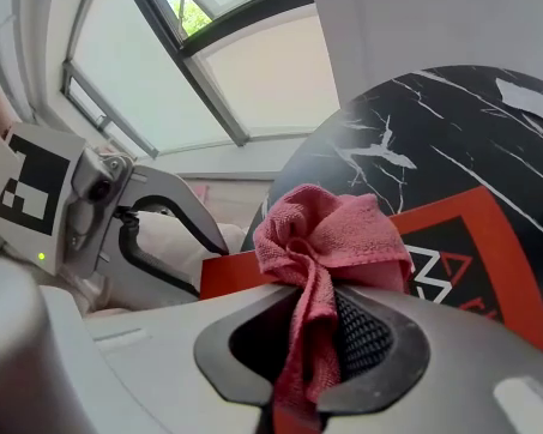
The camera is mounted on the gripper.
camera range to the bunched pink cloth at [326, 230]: 108 mm
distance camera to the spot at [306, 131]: 1137 mm
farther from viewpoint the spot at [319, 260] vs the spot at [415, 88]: The spot at [415, 88]
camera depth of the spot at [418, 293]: 86 mm
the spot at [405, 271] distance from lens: 92 mm
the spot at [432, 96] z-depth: 160 mm
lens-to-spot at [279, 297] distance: 87 mm
